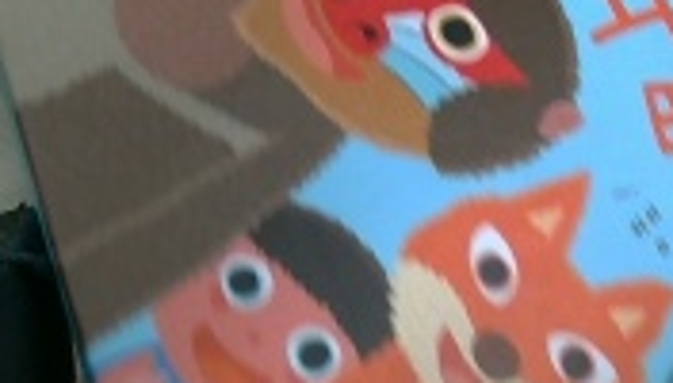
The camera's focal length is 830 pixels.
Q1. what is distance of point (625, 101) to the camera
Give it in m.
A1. I'd estimate 0.101 m.

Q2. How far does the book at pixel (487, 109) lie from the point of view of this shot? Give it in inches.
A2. That's 3.8 in.

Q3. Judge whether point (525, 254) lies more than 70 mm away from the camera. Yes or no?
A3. Yes

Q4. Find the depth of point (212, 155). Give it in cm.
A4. Its depth is about 8.9 cm.

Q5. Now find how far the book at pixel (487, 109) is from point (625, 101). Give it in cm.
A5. The distance is about 1.8 cm.

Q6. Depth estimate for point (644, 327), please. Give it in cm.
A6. About 9.1 cm from the camera.

